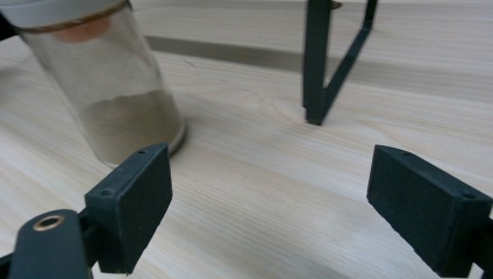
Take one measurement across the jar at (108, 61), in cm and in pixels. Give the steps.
Actual size ≈ 3.3 cm
Edges: (63, 92), (143, 38)
Size in pixels = √((143 − 63)² + (92 − 38)²) = 97 px
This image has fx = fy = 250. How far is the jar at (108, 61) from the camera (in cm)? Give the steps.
Depth = focal length × actual size / size in pixels = 250 × 3.3 / 97 = 8.5 cm
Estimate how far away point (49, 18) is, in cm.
6.9
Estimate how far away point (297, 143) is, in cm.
10.9
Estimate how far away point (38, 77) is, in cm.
20.0
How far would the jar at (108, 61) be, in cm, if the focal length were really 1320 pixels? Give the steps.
Depth = focal length × actual size / size in pixels = 1320 × 3.3 / 97 = 44.9 cm
